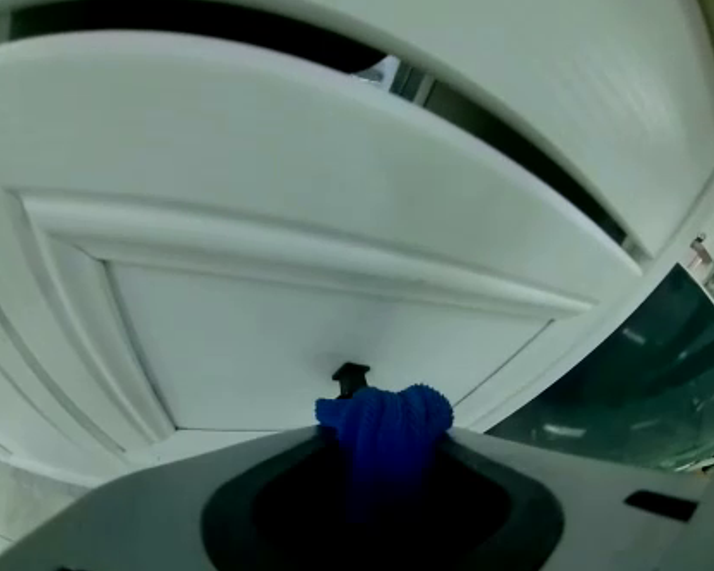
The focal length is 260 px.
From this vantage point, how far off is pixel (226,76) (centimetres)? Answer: 3.4 centimetres
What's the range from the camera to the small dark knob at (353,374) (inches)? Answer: 4.6 inches
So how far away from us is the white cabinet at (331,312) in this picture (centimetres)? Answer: 8.2 centimetres
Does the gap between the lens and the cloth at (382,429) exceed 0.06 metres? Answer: yes
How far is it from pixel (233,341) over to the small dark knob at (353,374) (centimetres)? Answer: 5.8 centimetres
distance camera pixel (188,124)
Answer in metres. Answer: 0.037 metres
